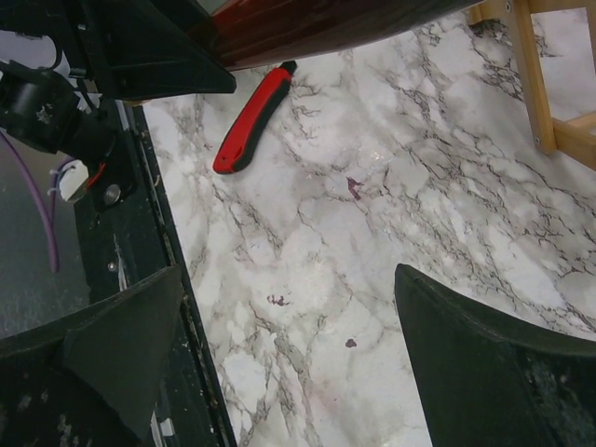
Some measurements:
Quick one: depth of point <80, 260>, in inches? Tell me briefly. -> By my estimate, point <80, 260> is 19.3 inches from the camera.
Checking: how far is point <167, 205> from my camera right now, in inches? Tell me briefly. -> In camera coordinates, point <167, 205> has a depth of 18.1 inches.
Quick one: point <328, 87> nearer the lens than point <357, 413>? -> No.
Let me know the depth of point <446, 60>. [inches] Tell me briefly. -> In camera coordinates, point <446, 60> has a depth of 14.1 inches.
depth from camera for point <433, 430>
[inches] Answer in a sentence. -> Relative to the camera, point <433, 430> sits at a depth of 4.2 inches.
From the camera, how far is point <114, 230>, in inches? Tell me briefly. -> Point <114, 230> lies at roughly 18.9 inches from the camera.
